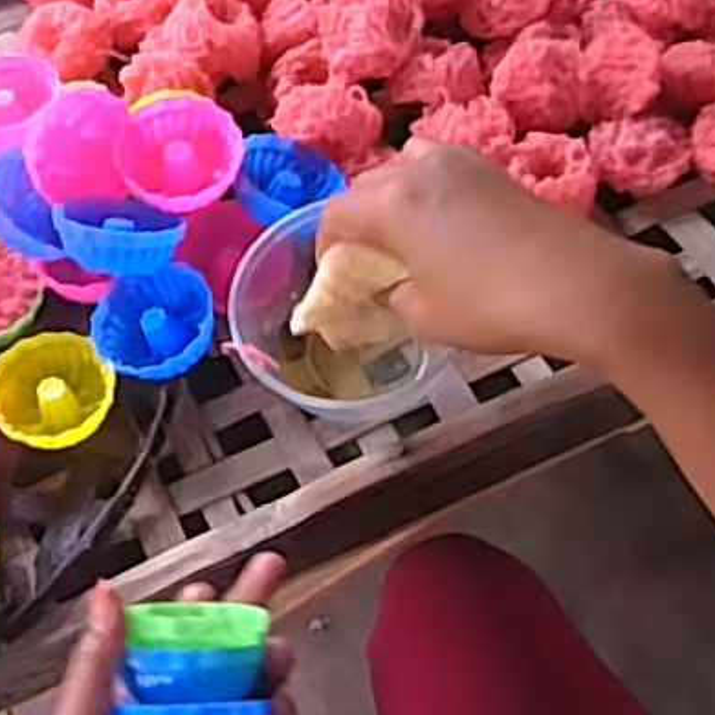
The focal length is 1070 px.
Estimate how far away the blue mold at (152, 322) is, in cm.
52.2
